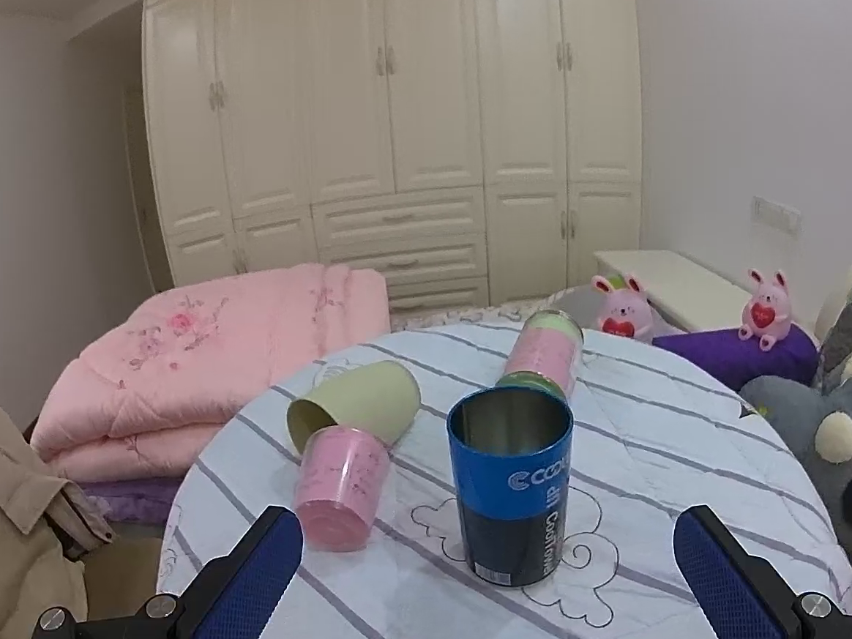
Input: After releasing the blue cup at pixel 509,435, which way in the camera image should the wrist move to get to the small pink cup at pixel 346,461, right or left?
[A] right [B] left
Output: B
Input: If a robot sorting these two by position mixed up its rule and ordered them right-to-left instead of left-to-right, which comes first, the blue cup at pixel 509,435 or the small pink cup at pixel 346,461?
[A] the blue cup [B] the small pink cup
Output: A
